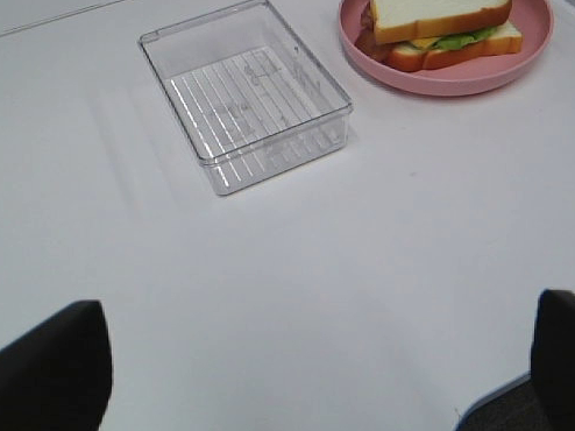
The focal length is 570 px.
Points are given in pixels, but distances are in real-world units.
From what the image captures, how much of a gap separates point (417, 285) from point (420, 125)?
0.165 m

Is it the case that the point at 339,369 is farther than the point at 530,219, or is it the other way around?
the point at 530,219

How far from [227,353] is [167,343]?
0.043 m

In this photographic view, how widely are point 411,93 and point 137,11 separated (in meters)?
0.333

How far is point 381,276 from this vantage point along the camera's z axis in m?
0.413

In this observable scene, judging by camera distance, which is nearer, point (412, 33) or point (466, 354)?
point (466, 354)

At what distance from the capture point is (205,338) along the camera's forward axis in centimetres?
39.8

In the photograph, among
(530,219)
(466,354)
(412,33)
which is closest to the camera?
(466,354)

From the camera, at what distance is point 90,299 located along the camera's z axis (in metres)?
0.427

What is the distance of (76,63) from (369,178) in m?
0.339

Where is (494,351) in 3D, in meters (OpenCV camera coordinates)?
(0.134, 0.087, 0.372)

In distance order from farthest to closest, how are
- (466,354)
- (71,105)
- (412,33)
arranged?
(71,105)
(412,33)
(466,354)

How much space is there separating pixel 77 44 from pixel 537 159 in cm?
47.9

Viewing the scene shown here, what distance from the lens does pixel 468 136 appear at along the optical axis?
0.490 meters

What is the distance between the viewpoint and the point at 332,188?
46.9cm

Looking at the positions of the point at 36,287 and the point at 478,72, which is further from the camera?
the point at 478,72

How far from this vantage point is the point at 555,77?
527mm

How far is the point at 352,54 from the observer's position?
0.548 metres

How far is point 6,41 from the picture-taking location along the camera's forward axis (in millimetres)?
638

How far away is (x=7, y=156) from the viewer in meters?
0.526

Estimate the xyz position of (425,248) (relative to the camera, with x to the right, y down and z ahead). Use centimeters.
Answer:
(10.3, 2.5, 42.5)

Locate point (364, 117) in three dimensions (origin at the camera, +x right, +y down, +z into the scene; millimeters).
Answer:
(71, -90, 517)

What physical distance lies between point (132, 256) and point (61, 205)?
0.087 meters
